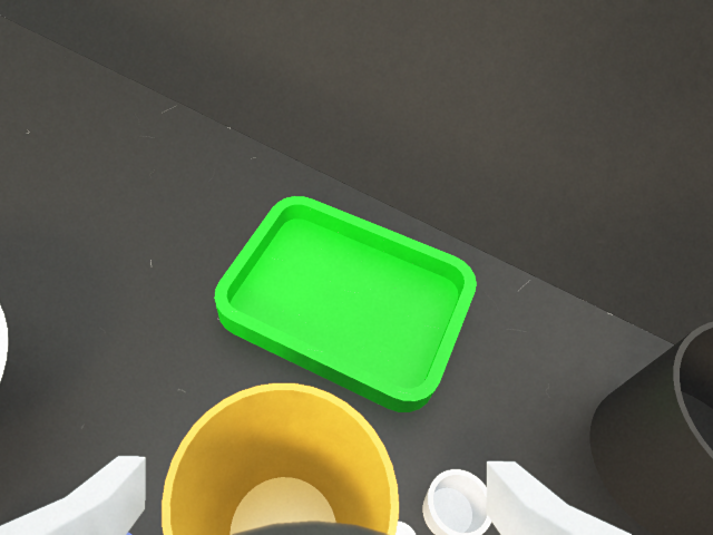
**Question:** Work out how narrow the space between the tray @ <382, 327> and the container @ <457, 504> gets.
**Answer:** Around 41 millimetres.

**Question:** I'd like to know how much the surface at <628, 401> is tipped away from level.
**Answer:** Around 90 deg.

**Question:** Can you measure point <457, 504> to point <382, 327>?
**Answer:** Around 112 millimetres.

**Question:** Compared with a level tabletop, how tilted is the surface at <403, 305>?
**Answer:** Around 0 deg.

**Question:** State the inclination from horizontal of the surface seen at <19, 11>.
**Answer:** Around 90 deg.

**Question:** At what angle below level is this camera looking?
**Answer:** Around 55 deg.

